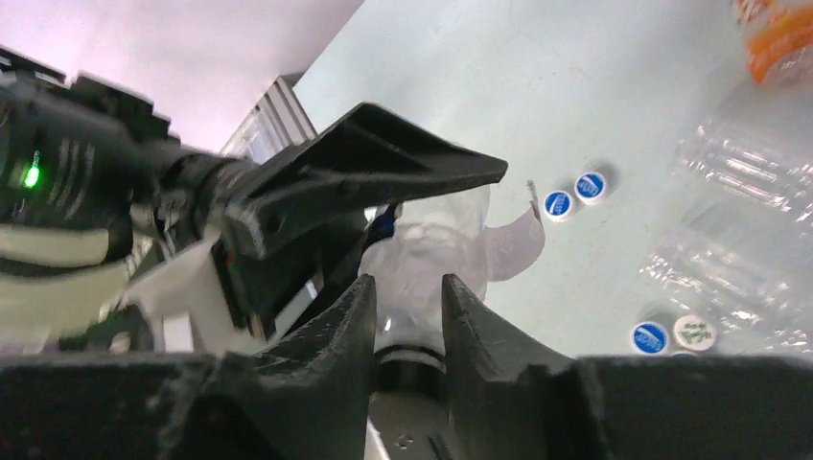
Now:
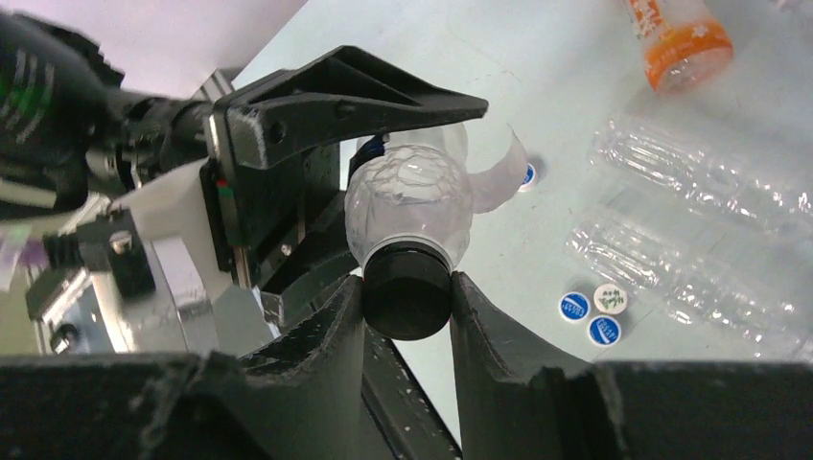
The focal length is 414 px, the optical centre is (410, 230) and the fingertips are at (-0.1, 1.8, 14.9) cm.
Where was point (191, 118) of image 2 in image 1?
[216, 181]
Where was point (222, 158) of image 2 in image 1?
[227, 243]
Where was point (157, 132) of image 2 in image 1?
[183, 200]
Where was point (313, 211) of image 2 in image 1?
[333, 259]
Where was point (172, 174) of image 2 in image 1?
[188, 251]
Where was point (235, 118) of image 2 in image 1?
[233, 213]
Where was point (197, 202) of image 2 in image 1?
[207, 279]
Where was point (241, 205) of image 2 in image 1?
[248, 280]
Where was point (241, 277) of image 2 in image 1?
[256, 331]
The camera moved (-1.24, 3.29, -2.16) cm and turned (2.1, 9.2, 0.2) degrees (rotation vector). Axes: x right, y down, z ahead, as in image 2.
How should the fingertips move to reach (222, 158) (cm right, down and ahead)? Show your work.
In image 1: (227, 243)
Lens distortion: small
With the camera's turn undone = (227, 243) rotated by (-2.1, -9.2, -0.2) degrees = (140, 261)
Shift in y = 261 - 158 = 103 px
Pixels from centre = 261 - 230 = 31 px
Depth = (focal length · move down - pixels from centre · move ahead) / shift = (414 · 3.29 - 31 · (-2.16)) / 103 = (1362.06 - (-66.96)) / 103 = 1429.02 / 103 = 13.9 cm
Right of the camera = (x - centre x) · depth / focal length = (222 - 410) · 13.9 / 414 = -6.3 cm
Down from the camera = (y - centre y) · depth / focal length = (158 - 230) · 13.9 / 414 = -2.4 cm
Offset = (right, down, depth) - fingertips = (-6.3, -2.4, 13.9) - (-0.1, 1.8, 14.9) = (-6.2, -4.2, -1.0) cm
Between the fingers? no
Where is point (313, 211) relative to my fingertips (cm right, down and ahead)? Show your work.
In image 1: (333, 259)
Lens distortion: small
With the camera's turn undone = (333, 259) rotated by (-2.1, -9.2, -0.2) degrees = (261, 276)
Shift in y = 276 - 211 = 65 px
Pixels from centre = 276 - 230 = 46 px
Depth = (focal length · move down - pixels from centre · move ahead) / shift = (414 · 3.29 - 46 · (-2.16)) / 65 = (1362.06 - (-99.36)) / 65 = 1461.42 / 65 = 22.5 cm
Right of the camera = (x - centre x) · depth / focal length = (313 - 410) · 22.5 / 414 = -5.3 cm
Down from the camera = (y - centre y) · depth / focal length = (211 - 230) · 22.5 / 414 = -1.0 cm
Offset = (right, down, depth) - fingertips = (-5.3, -1.0, 22.5) - (-0.1, 1.8, 14.9) = (-5.2, -2.8, 7.6) cm
Between the fingers? no
